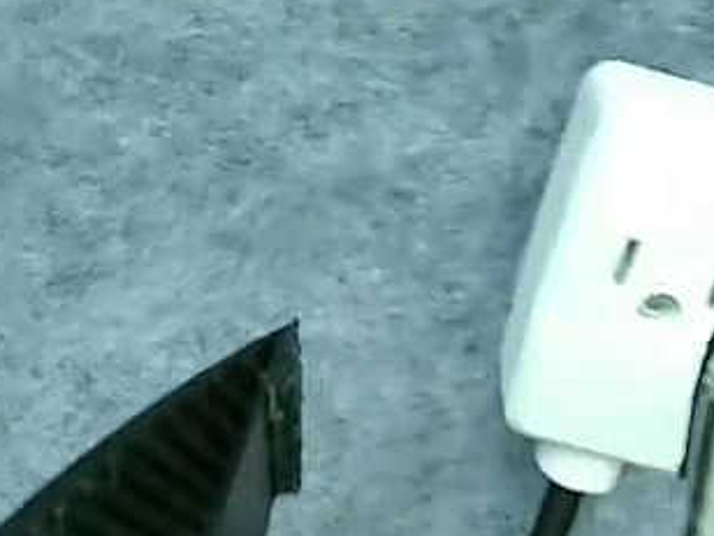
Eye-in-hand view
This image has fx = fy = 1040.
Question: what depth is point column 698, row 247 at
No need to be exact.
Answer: I'd say 13 cm.

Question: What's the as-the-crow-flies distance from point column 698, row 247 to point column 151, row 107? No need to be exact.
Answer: 7 cm

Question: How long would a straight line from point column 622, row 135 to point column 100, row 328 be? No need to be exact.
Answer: About 8 cm, straight-line.

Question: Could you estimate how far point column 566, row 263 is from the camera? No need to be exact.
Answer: That's 13 cm.

